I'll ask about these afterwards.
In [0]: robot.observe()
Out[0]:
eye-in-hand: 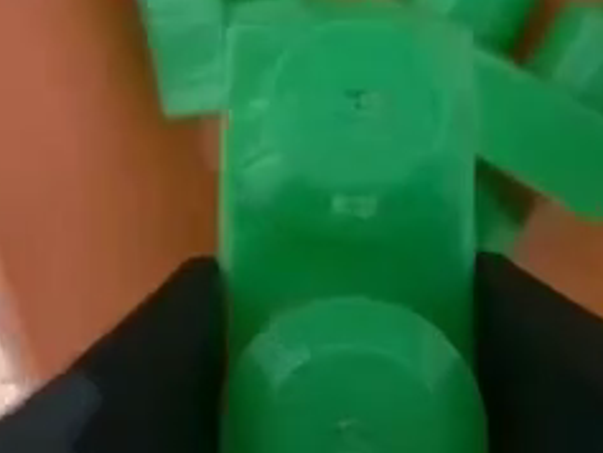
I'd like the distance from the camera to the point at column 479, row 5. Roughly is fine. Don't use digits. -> seven inches
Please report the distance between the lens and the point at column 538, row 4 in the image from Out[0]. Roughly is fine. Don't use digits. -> seven inches
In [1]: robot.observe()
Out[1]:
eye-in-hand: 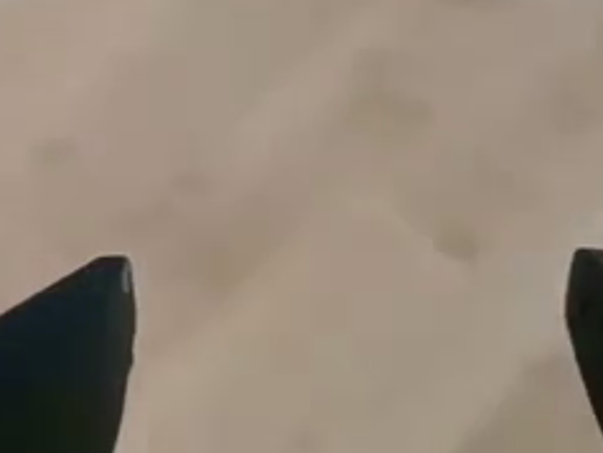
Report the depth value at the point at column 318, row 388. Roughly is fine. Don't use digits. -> twelve inches
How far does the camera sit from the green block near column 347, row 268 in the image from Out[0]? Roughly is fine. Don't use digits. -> four inches
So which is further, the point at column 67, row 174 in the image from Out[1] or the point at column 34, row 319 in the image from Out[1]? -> the point at column 67, row 174 in the image from Out[1]
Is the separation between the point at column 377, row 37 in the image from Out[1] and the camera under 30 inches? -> yes
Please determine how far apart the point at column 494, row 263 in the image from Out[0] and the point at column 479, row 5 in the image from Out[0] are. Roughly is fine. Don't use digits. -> three inches
